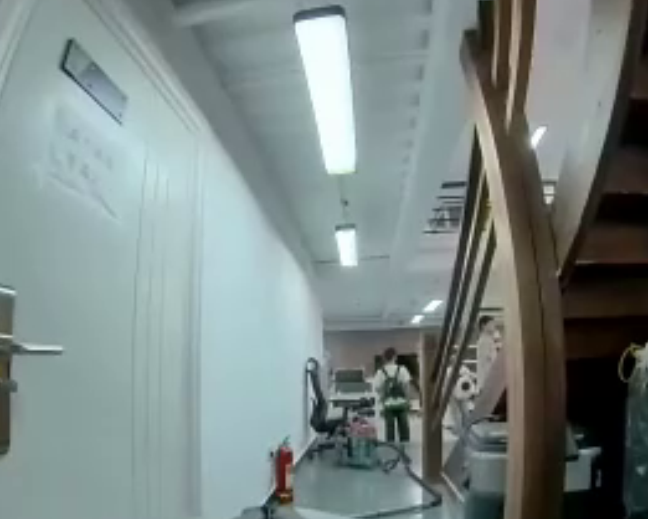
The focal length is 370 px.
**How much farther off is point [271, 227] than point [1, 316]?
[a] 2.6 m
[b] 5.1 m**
[a]

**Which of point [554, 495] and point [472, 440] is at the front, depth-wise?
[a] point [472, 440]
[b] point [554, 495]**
[b]

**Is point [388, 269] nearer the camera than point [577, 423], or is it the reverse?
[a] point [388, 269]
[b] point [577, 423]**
[b]

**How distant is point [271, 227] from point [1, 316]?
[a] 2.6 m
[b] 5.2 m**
[a]

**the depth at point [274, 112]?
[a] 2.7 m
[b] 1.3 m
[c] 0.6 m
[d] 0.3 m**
[a]

